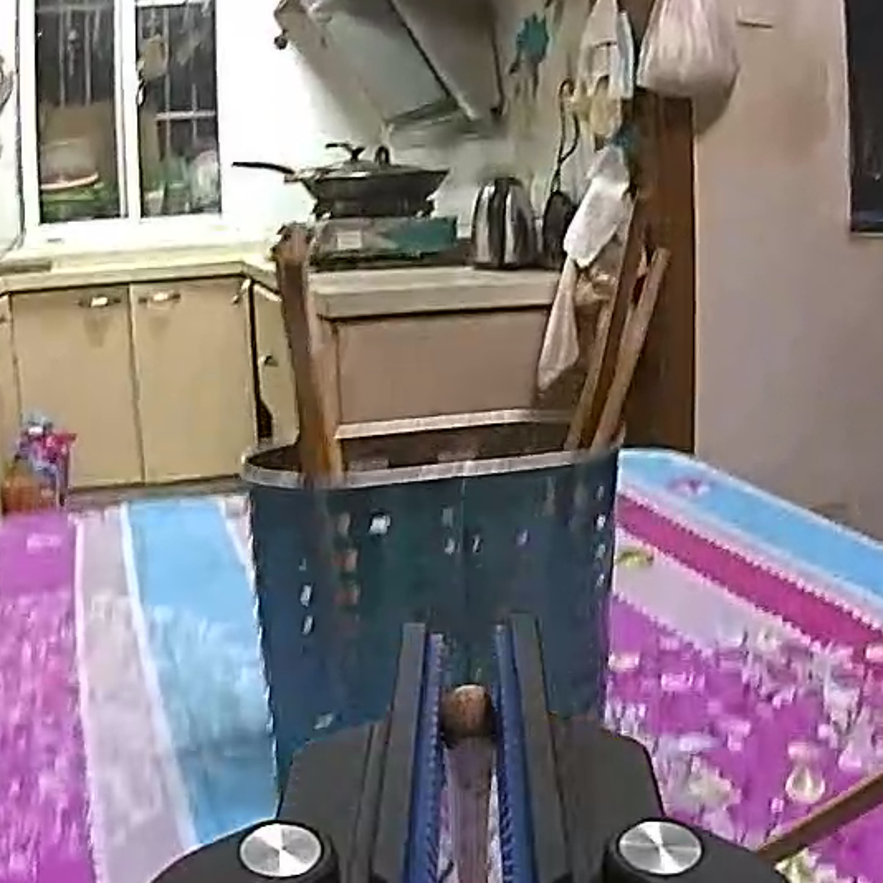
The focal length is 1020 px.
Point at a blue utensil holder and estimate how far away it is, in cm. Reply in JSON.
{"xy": [468, 521], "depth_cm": 36.9}
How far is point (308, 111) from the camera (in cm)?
353.4
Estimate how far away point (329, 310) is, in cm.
181.0
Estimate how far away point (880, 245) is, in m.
1.849
